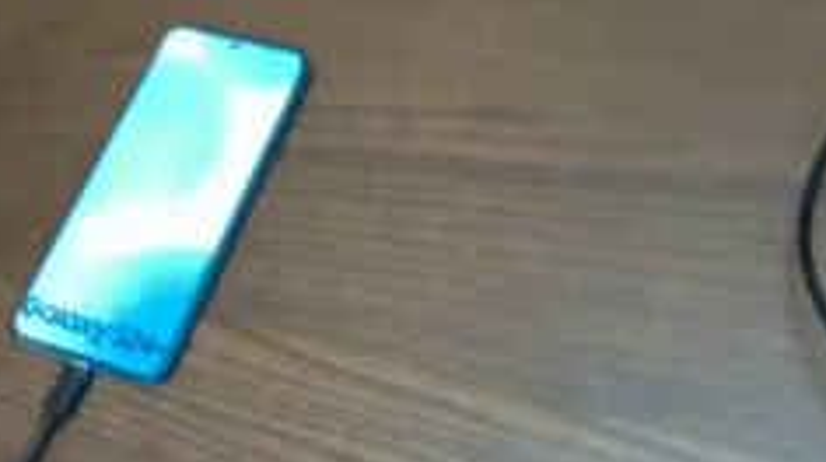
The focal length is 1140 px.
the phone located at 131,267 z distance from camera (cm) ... 47.0
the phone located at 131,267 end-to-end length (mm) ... 157
